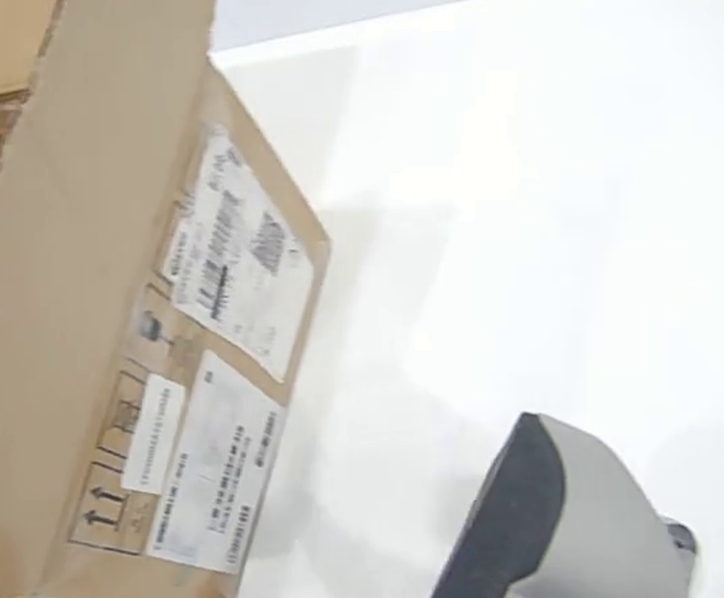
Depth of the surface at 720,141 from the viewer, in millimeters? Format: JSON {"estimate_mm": 370}
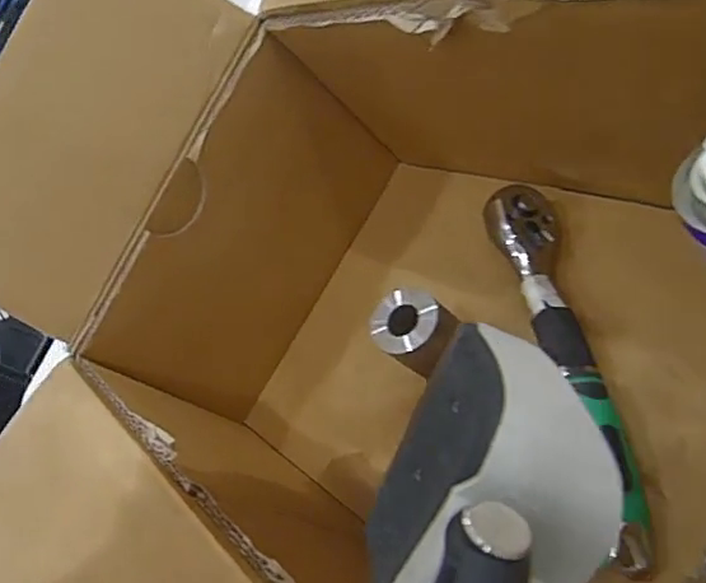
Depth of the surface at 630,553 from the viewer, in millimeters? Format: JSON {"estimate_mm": 293}
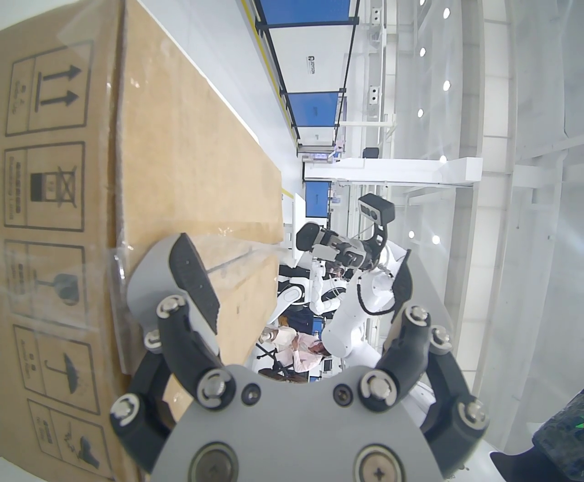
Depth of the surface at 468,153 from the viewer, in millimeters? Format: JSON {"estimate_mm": 4378}
